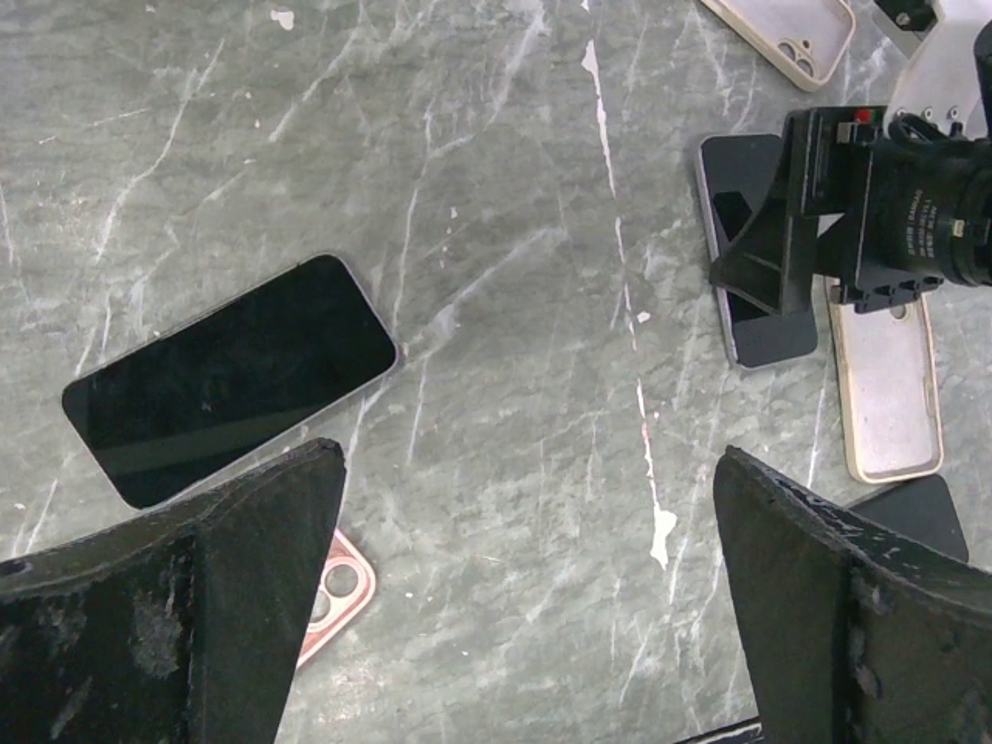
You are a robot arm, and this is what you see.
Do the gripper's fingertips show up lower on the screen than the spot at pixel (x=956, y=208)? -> Yes.
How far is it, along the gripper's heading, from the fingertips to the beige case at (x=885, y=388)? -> 0.210 metres.
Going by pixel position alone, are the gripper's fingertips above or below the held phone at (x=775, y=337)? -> Below.
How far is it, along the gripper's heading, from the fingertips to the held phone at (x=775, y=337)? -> 0.215 metres.
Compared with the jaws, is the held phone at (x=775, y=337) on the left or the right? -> Right.
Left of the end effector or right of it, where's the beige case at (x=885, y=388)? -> Right.
